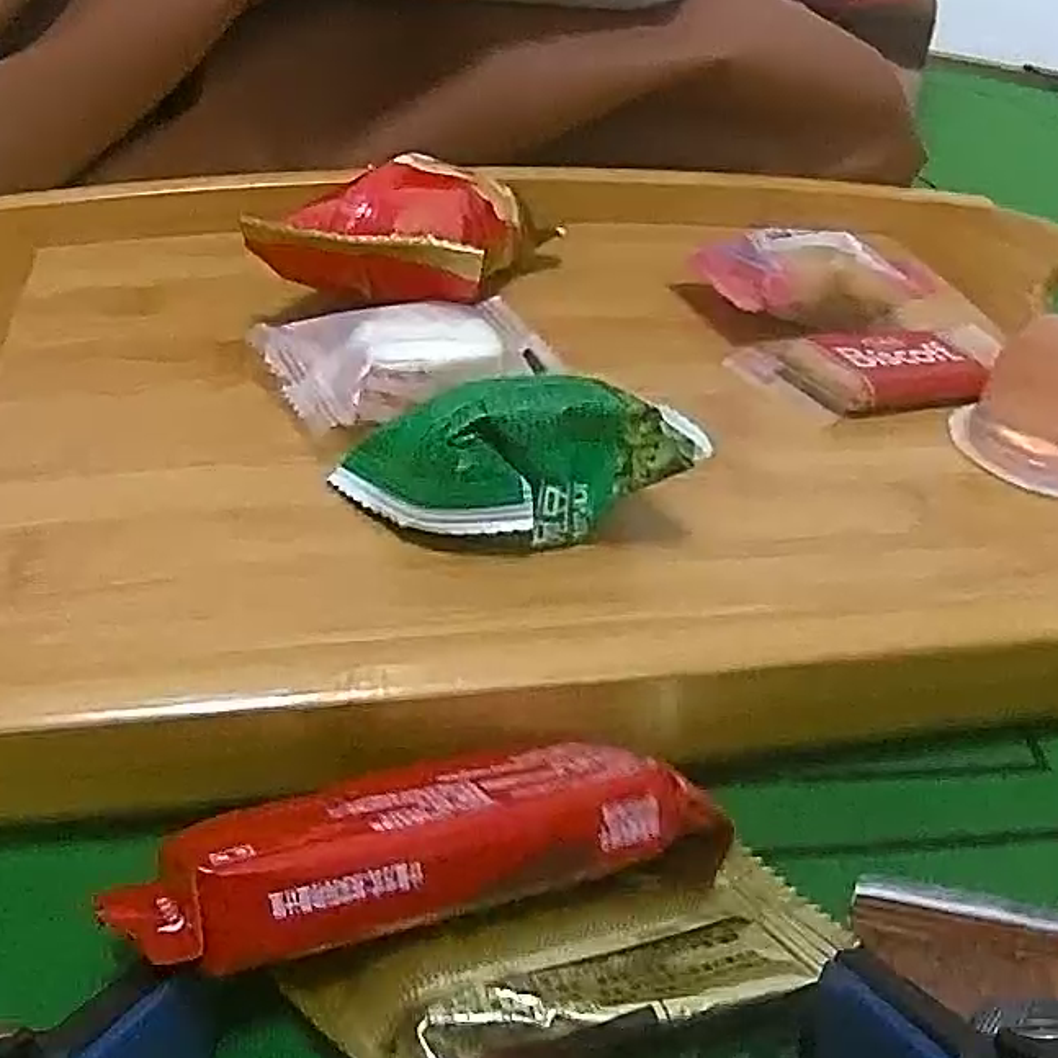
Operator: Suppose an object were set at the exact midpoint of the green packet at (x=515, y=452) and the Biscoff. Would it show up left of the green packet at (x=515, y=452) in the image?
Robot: no
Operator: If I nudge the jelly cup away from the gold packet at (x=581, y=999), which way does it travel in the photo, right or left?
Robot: right
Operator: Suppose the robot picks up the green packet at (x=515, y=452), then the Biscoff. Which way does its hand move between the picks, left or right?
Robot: right
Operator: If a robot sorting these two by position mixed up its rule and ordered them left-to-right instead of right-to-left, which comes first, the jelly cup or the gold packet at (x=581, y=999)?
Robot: the gold packet
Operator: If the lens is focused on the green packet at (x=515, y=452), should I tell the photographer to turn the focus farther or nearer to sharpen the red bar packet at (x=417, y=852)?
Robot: nearer
